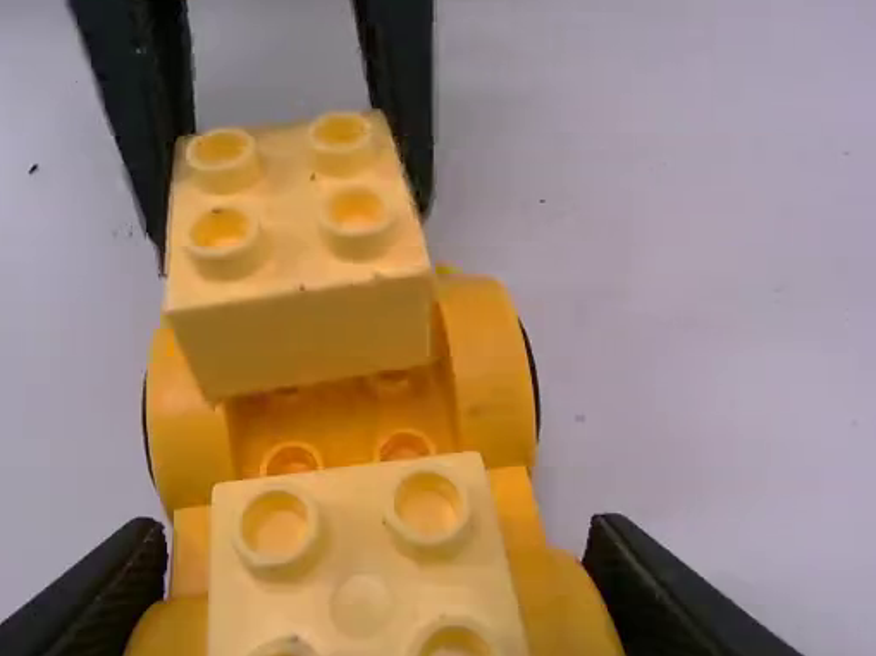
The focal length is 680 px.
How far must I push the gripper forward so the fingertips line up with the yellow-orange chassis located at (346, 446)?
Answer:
Approx. 9 mm
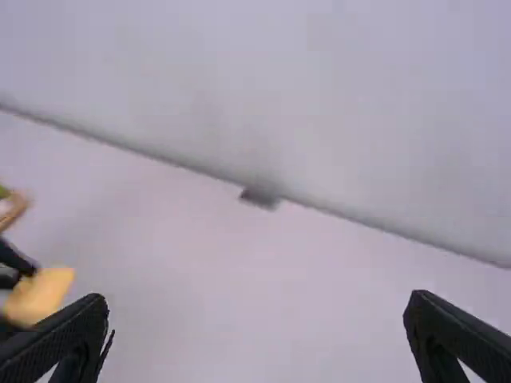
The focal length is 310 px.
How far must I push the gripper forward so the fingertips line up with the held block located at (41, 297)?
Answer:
Approx. 69 mm
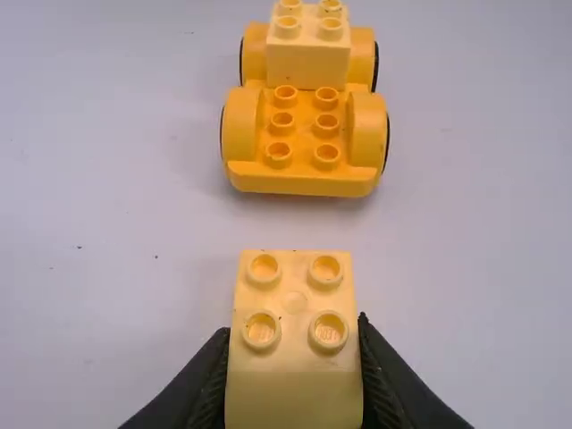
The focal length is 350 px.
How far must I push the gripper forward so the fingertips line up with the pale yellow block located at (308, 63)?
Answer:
Approx. 77 mm
